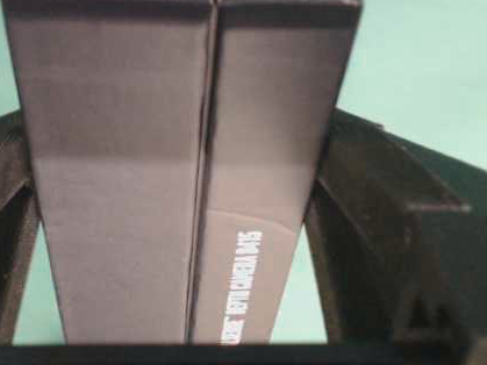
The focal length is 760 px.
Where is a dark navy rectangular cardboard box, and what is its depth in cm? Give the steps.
Position in the image: (174, 73)
Opposite edges: (15, 75), (343, 75)
Size in the image = 343 − 15 = 328 px
Physical size ≈ 4.5 cm
Distance = focal length × physical size / size in the image = 760 × 4.5 / 328 = 10.4 cm
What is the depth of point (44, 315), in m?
0.333
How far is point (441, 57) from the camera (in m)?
0.277
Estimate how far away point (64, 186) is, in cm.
12.3
